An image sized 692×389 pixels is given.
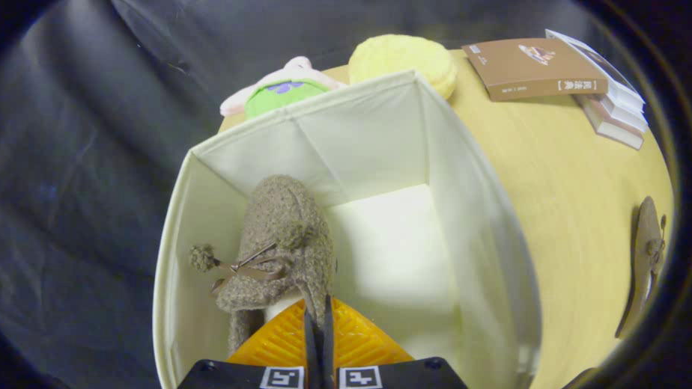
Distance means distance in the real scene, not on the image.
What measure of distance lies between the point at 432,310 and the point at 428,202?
128 millimetres

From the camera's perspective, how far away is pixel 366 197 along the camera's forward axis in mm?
274

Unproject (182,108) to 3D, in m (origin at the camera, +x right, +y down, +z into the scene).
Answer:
(-0.475, -0.304, 0.570)

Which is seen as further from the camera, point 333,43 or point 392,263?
point 333,43

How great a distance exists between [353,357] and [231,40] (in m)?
0.737

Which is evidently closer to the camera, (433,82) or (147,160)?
(433,82)

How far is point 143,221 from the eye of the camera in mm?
511

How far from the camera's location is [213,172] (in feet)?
0.605

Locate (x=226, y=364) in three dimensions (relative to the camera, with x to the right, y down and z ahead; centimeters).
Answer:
(-3.9, 6.7, 5.7)

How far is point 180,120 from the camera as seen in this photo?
0.579m

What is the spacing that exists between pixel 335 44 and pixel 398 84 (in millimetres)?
527

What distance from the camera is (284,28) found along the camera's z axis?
0.468 m

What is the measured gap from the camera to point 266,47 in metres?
0.512

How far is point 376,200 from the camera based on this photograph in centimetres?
27.2

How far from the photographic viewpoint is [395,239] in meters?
0.247

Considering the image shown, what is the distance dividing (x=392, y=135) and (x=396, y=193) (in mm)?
100

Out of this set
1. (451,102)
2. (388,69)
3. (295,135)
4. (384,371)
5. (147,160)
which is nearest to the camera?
(384,371)
